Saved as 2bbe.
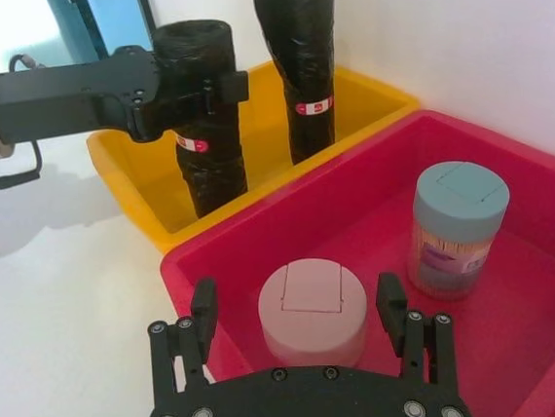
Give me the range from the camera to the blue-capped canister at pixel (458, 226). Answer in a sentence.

The depth of the blue-capped canister at pixel (458, 226) is 0.202m.

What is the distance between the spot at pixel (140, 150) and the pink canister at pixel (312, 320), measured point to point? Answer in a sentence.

The real-world distance between the spot at pixel (140, 150) and the pink canister at pixel (312, 320) is approximately 0.267m.

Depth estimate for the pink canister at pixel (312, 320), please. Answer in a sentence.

The pink canister at pixel (312, 320) lies at roughly 0.167m from the camera.

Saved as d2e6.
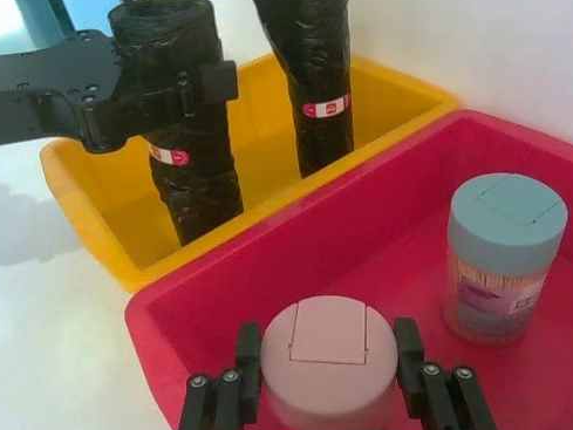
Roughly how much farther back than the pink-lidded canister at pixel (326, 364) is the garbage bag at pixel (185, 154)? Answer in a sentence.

Depth-wise, the garbage bag at pixel (185, 154) exceeds the pink-lidded canister at pixel (326, 364) by 0.107m.

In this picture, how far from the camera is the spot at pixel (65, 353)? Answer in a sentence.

The spot at pixel (65, 353) appears at a camera distance of 0.284m.

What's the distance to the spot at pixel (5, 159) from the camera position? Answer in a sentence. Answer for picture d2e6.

The image puts the spot at pixel (5, 159) at a depth of 0.458m.

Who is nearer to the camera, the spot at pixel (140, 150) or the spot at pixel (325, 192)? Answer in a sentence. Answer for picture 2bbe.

Comparing the spot at pixel (140, 150) and the spot at pixel (325, 192), the smaller distance from the camera belongs to the spot at pixel (325, 192).

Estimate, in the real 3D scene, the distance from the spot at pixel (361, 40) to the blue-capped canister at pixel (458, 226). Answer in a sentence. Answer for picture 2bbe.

In the real scene, the spot at pixel (361, 40) and the blue-capped canister at pixel (458, 226) are separated by 0.226m, point to point.

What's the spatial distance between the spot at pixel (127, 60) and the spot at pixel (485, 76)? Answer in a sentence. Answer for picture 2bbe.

The straight-line distance between the spot at pixel (127, 60) and the spot at pixel (485, 76) is 0.252m.

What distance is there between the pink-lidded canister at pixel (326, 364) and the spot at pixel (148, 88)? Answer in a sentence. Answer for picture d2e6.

Measured in 3D, the distance from the pink-lidded canister at pixel (326, 364) to the spot at pixel (148, 88) is 0.149m.

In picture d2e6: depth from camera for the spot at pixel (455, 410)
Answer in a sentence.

The camera sees the spot at pixel (455, 410) at a depth of 0.138m.

